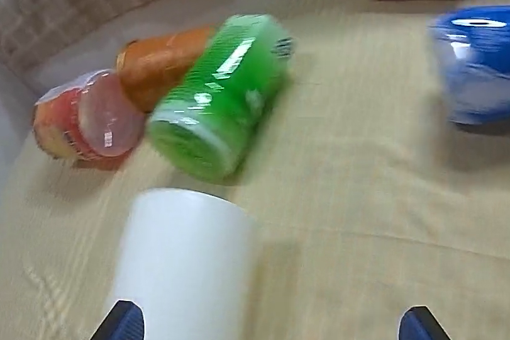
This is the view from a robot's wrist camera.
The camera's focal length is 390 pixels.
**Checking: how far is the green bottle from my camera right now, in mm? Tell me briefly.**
I'd say 231 mm.

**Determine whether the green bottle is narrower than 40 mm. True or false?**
false

